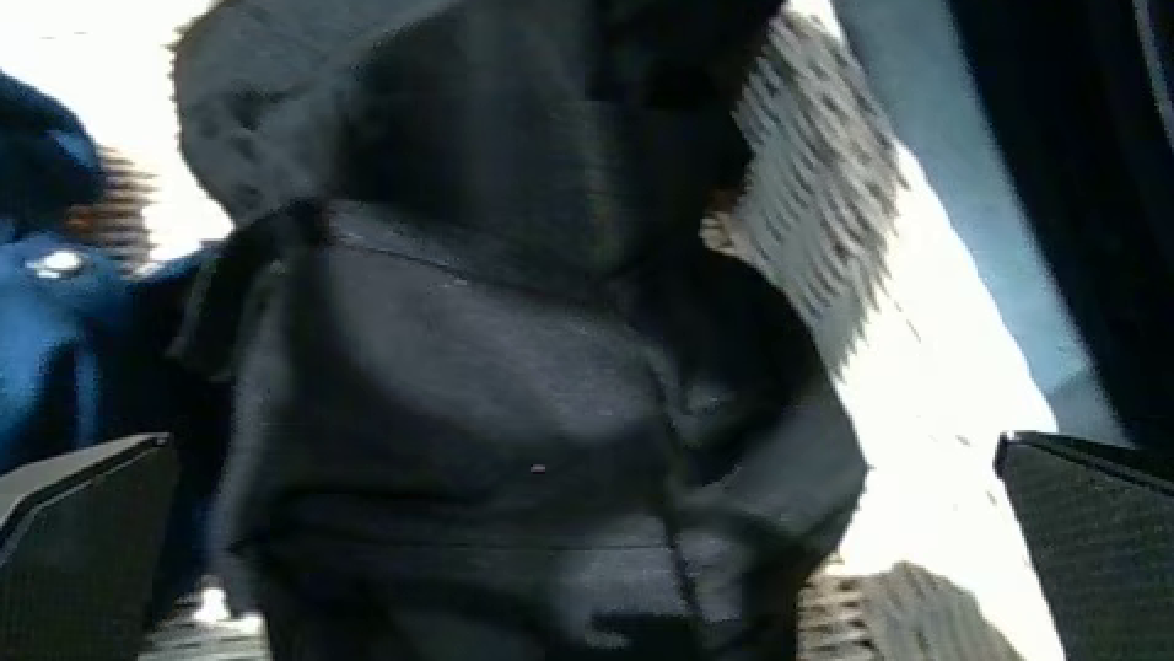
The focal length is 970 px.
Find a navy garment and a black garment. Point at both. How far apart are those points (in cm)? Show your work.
Navy garment: pixel (1, 364), depth ≈ 20.0 cm
Black garment: pixel (546, 468), depth ≈ 19.9 cm
Gap across the image ≈ 11.6 cm
Depth gap = 20.0 - 19.9 = 0.1 cm
Straight-line distance = sqrt(gap across the image^2 + depth gap^2) = sqrt(11.6^2 + 0.1^2) = 11.6 cm
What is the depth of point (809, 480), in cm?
21.8
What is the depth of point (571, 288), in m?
0.21
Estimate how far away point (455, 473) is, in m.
0.20
